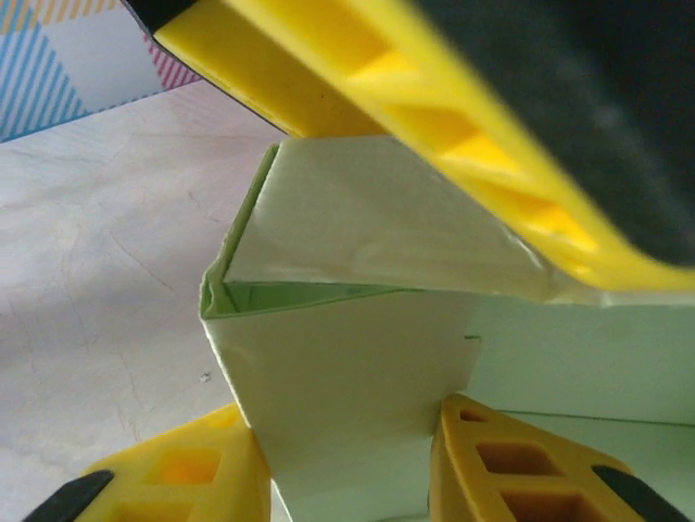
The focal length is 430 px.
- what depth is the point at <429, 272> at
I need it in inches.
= 2.3
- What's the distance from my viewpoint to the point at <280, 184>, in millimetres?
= 74
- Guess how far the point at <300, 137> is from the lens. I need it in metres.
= 0.085
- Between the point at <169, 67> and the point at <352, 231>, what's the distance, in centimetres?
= 52.0
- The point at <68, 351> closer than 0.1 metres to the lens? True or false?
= False.
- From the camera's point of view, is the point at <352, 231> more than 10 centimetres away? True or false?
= False.
